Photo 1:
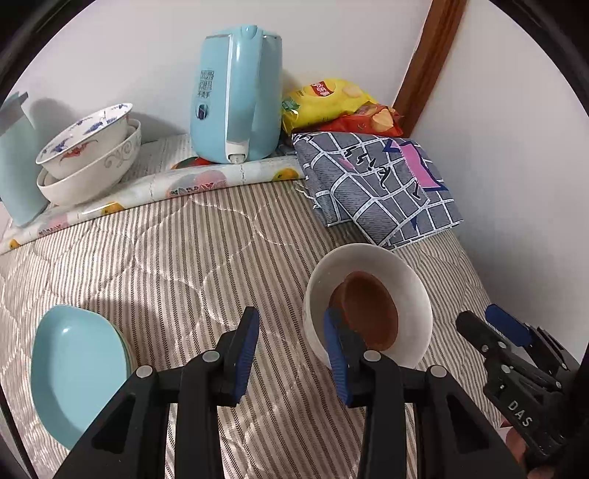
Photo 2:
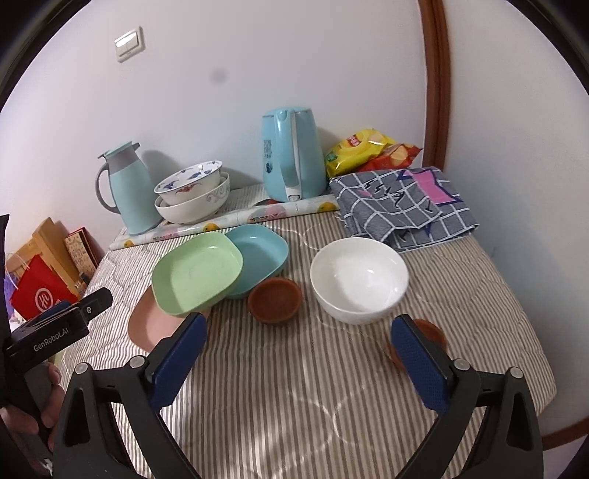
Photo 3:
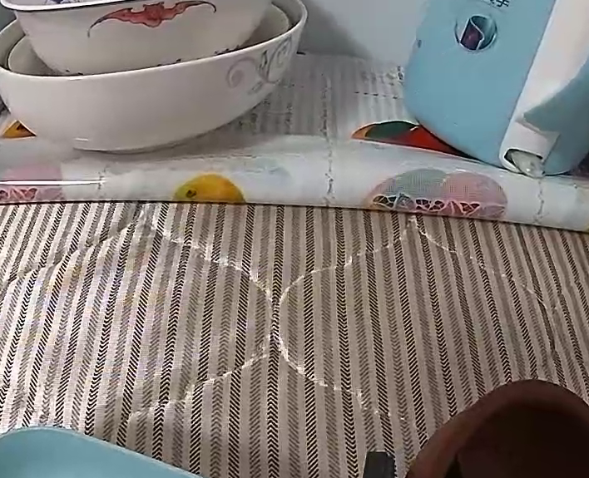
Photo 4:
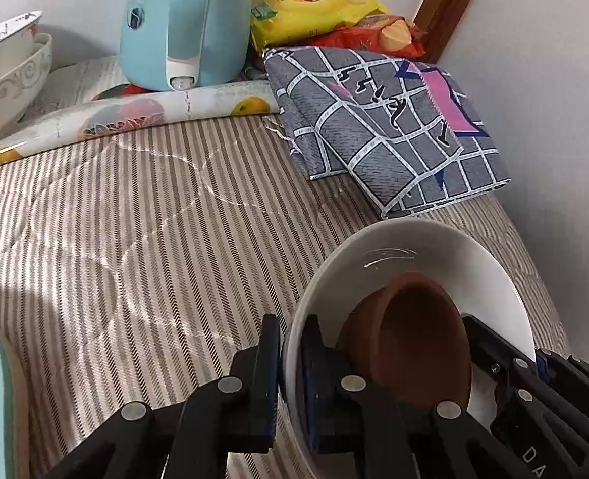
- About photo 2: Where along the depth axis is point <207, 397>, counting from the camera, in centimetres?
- Depth: 22.0 cm.
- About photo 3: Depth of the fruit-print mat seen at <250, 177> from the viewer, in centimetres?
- About 26.7 cm.
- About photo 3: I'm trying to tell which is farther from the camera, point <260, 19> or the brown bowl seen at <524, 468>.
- Point <260, 19> is further away.
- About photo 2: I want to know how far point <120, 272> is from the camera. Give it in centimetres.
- Close to 40.7 cm.
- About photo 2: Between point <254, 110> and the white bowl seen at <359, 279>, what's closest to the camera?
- The white bowl seen at <359, 279> is closest.
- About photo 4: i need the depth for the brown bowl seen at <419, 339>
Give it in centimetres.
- 13.1 cm.
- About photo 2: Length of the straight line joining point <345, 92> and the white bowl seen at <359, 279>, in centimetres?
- Just about 48.0 cm.
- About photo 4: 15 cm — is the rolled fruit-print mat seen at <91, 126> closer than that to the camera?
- No
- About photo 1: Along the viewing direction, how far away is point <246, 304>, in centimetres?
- It's 21.3 cm away.
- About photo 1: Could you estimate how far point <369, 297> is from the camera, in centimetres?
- Roughly 19.2 cm from the viewpoint.
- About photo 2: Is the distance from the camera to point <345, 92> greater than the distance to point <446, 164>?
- No
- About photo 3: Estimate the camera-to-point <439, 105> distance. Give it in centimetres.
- The depth is 31.8 cm.
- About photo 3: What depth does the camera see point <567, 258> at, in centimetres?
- Depth: 27.9 cm.
